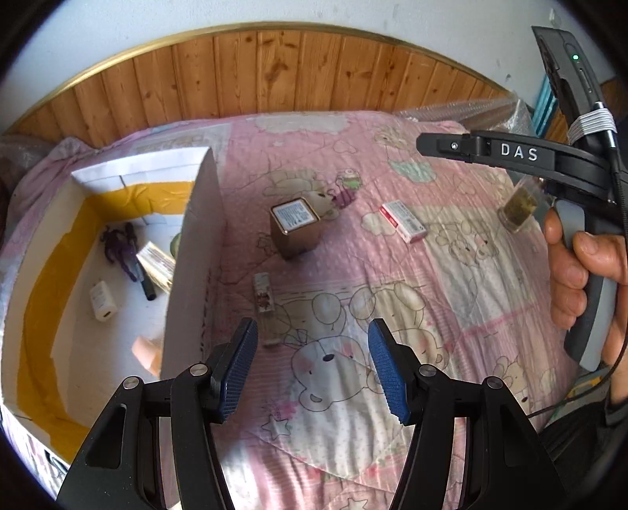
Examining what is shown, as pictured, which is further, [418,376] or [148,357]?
[148,357]

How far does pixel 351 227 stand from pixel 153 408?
1.001 feet

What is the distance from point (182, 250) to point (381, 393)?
0.228m

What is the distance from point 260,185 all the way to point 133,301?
0.246m

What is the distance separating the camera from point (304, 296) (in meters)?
0.267

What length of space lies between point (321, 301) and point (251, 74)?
49.3 cm

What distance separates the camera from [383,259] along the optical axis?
30.3 centimetres

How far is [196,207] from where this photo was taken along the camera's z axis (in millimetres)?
190

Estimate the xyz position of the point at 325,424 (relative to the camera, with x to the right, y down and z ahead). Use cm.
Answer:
(1.4, 15.9, 19.6)

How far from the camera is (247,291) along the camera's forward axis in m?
0.263

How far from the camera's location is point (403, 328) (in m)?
0.256

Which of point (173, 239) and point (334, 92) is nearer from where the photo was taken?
point (173, 239)

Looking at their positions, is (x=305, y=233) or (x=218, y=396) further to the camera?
(x=305, y=233)

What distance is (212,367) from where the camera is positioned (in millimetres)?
80

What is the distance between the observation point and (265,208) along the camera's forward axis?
32.9cm

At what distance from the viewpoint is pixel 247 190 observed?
34.5cm

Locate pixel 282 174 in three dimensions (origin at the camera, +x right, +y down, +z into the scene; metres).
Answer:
(-0.045, -0.138, 0.371)

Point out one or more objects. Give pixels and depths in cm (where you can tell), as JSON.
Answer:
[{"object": "gold tin", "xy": [296, 227], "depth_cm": 25.8}, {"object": "wooden headboard", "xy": [275, 74], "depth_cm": 41.7}, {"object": "white charger", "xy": [103, 302]}, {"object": "slim clear package", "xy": [264, 302]}, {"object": "white cardboard box", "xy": [196, 250], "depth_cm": 19.2}]
